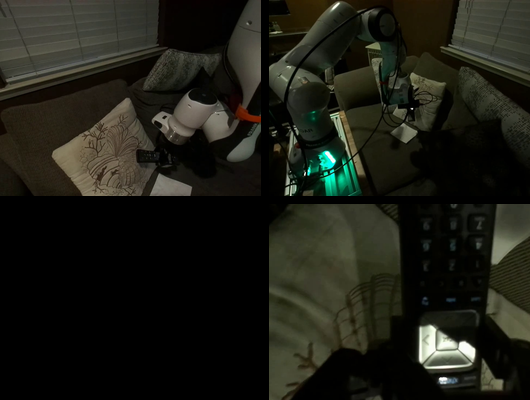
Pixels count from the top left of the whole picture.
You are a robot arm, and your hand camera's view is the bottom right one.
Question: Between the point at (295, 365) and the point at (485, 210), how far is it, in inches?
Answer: The distance is about 7 in.

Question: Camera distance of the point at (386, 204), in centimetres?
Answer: 33 cm, roughly.

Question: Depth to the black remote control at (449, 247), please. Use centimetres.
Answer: 14 cm from the camera.

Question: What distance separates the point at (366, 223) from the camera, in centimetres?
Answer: That's 30 cm.

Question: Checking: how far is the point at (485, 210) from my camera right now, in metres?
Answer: Roughly 0.13 m from the viewpoint.

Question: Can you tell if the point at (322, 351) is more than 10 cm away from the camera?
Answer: yep

